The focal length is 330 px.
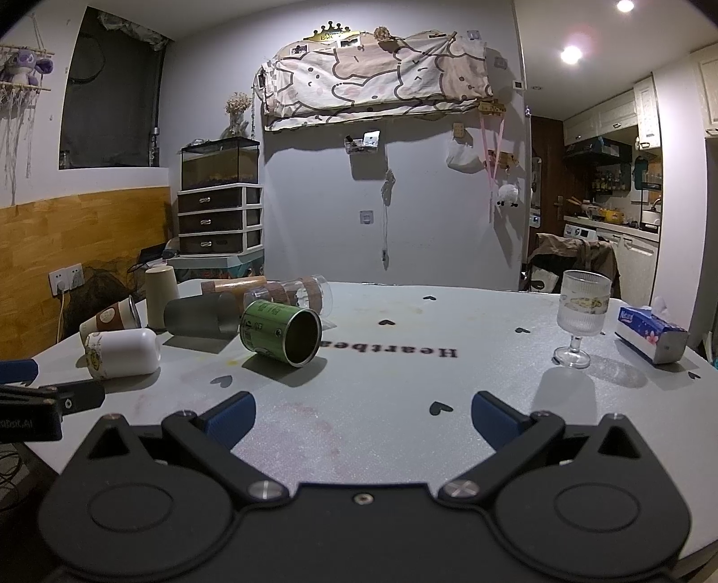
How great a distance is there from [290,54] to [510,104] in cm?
96.8

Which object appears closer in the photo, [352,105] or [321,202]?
[352,105]

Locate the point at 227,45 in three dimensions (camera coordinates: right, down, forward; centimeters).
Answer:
(-68.6, -131.0, 114.7)

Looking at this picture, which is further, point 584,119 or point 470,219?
point 584,119

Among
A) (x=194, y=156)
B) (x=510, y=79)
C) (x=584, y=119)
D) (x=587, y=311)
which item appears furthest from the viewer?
(x=584, y=119)

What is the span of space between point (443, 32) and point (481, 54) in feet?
0.670

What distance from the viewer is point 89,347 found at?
0.312 metres

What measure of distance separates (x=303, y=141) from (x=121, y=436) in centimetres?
143.0

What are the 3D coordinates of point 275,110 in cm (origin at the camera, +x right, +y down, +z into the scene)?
(-38.5, -84.7, 119.1)

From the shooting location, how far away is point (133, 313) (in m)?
0.410

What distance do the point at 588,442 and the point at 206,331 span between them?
0.494m

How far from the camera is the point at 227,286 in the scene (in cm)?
54.2

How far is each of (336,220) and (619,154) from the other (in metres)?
2.674

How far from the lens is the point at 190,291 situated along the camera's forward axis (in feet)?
2.478

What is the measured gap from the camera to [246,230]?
49.47 inches

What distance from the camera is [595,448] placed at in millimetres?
63

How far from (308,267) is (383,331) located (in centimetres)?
98.6

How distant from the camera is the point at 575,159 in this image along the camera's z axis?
2.674m

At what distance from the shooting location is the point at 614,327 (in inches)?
20.12

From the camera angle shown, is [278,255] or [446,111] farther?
[278,255]

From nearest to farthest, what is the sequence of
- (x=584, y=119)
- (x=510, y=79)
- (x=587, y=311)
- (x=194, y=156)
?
1. (x=587, y=311)
2. (x=510, y=79)
3. (x=194, y=156)
4. (x=584, y=119)

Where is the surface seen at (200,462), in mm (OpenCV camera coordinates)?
(-37, 34, 63)

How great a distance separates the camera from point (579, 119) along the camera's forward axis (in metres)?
2.320
